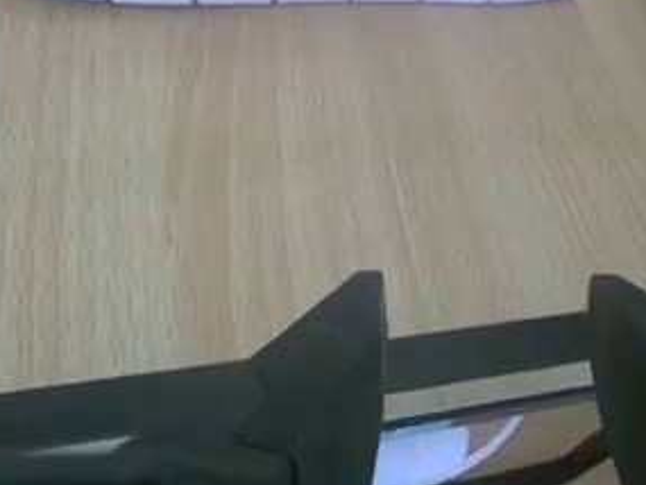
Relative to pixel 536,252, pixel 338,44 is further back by 1.3 inches.
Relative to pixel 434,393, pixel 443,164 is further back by 1.7 inches.
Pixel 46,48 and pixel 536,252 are 6.1 inches apart.
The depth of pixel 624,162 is 8.9 inches.
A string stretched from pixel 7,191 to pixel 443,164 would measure 4.7 inches.
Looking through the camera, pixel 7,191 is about 7.8 inches away.
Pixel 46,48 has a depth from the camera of 8.8 inches.
